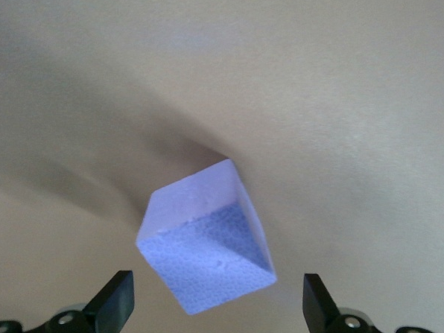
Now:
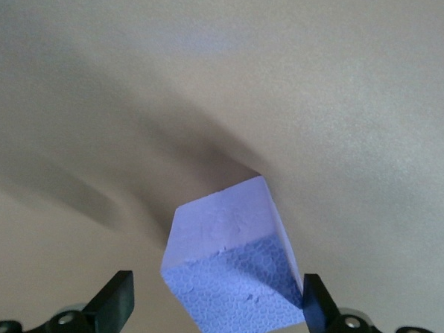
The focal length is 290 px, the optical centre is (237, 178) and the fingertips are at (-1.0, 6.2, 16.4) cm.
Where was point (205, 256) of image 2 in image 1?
[176, 226]
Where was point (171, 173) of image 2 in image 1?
[148, 163]
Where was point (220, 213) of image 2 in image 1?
[190, 192]
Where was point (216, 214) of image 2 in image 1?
[187, 193]
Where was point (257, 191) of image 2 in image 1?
[224, 170]
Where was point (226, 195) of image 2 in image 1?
[197, 177]
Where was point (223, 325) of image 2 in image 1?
[196, 292]
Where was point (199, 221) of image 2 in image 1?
[172, 200]
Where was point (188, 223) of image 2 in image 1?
[162, 202]
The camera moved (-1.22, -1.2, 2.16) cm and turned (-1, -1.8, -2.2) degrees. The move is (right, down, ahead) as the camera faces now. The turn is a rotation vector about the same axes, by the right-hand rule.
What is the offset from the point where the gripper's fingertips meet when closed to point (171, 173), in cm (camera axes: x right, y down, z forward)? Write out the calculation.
In image 1: (148, 163)
Lens distortion: small, but the parallax is too slight for a reliable depth
Depth ≈ 17.5 cm
Right of the camera = (x − centre x) × depth ÷ focal length = (171 − 237) × 17.5 ÷ 290 = -4.0 cm
Down from the camera = (y − centre y) × depth ÷ focal length = (173 − 178) × 17.5 ÷ 290 = -0.3 cm
Offset = (right, down, depth) − fingertips = (-4.0, -0.3, 17.5) − (-1.0, 6.2, 16.4) = (-3.0, -6.5, 1.1) cm
Between the fingers? no
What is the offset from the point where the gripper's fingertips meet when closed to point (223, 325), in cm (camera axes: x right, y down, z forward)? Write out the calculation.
In image 1: (196, 292)
Lens distortion: small
With the camera's turn undone = (196, 292) rotated by (1, 1.8, 2.2) degrees = (201, 284)
Disparity in y = 284 − 325 = -41 px
Pixels from centre = 284 − 178 = 106 px
Depth = (focal length × move down − pixels from centre × move ahead) ÷ disparity = (290 × (-1.2) − 106 × 2.16) ÷ (-41) = (-348 − 228.96) ÷ (-41) = -576.96 ÷ (-41) = 14.1 cm
Right of the camera = (x − centre x) × depth ÷ focal length = (223 − 237) × 14.1 ÷ 290 = -0.7 cm
Down from the camera = (y − centre y) × depth ÷ focal length = (325 − 178) × 14.1 ÷ 290 = 7.1 cm
Offset = (right, down, depth) − fingertips = (-0.7, 7.1, 14.1) − (-1.0, 6.2, 16.4) = (0.3, 0.9, -2.3) cm
Between the fingers? yes
